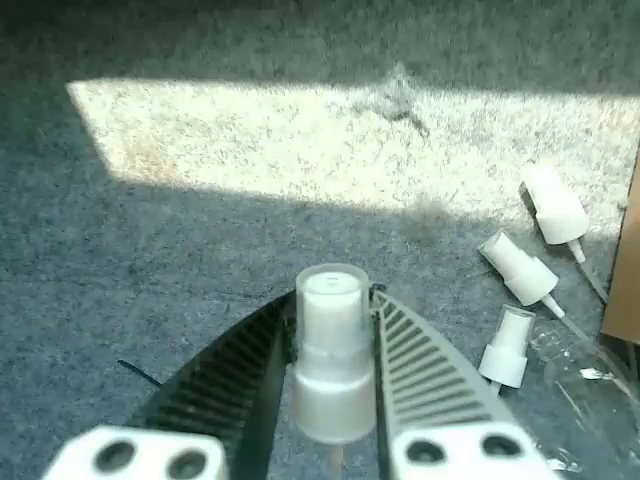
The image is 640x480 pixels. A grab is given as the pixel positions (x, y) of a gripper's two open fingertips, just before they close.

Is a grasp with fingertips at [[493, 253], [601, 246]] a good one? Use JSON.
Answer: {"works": false, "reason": "blocked"}

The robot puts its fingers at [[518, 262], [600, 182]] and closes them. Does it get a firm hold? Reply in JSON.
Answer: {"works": false, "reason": "blocked"}

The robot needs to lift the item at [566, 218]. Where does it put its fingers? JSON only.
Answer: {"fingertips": [[510, 219], [586, 188]]}

